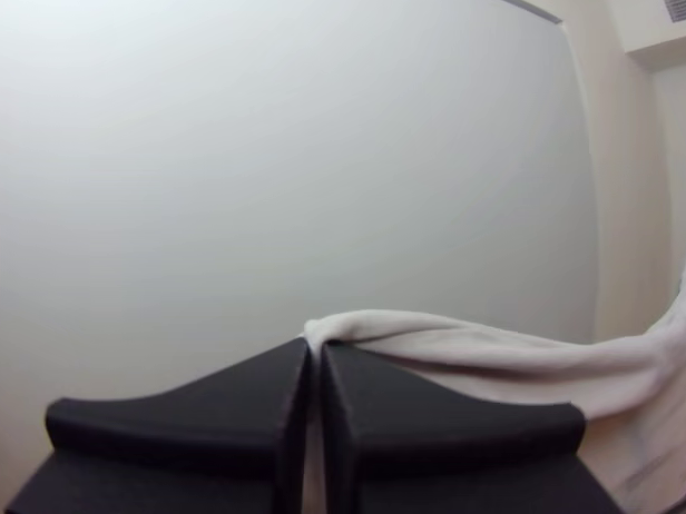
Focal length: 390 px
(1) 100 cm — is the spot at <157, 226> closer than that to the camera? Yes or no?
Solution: Yes
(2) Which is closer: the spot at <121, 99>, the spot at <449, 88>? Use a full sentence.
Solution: Of the spot at <121, 99> and the spot at <449, 88>, nearest the camera position is the spot at <121, 99>.
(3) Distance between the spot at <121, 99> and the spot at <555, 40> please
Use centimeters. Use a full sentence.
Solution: The 3D distance between the spot at <121, 99> and the spot at <555, 40> comes to 123.2 cm.
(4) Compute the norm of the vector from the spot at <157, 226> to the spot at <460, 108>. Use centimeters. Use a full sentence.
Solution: The distance of the spot at <157, 226> from the spot at <460, 108> is about 68.8 cm.
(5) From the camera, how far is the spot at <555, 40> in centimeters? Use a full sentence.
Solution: The range from the camera to the spot at <555, 40> is 96.1 cm.
